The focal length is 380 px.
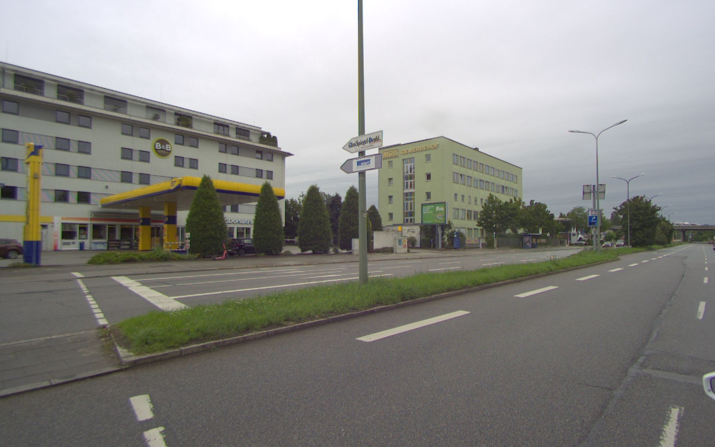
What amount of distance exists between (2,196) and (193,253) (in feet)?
90.7

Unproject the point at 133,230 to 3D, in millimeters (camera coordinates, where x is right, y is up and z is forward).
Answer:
(-27159, -791, 45493)

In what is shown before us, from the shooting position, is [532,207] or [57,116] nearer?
[57,116]

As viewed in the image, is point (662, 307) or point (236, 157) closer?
point (662, 307)

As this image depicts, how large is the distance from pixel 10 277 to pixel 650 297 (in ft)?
68.1

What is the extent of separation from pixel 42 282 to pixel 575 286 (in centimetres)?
1690

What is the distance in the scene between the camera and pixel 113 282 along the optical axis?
1193 centimetres

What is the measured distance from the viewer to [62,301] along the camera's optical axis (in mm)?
8214

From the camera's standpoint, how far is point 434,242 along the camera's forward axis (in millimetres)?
51308

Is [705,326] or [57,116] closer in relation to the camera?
[705,326]

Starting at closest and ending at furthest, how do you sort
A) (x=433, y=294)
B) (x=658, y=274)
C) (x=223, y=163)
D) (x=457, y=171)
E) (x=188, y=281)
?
1. (x=433, y=294)
2. (x=188, y=281)
3. (x=658, y=274)
4. (x=223, y=163)
5. (x=457, y=171)

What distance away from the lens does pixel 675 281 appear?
501 inches

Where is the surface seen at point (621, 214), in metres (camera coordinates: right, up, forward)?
(42.74, 1.35, 60.90)

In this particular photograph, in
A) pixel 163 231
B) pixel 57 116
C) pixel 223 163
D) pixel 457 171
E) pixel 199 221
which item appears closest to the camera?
pixel 199 221

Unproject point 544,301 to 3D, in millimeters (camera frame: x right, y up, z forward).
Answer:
(4238, -1704, 8514)

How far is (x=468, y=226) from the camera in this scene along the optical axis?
75.1m

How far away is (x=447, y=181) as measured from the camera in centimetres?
6841

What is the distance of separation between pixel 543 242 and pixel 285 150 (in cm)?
5507

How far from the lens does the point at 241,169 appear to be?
56.3 m

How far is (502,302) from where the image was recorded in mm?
8434

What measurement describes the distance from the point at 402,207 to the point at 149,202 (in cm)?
4442

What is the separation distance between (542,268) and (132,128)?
47822mm

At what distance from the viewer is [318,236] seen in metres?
32.0
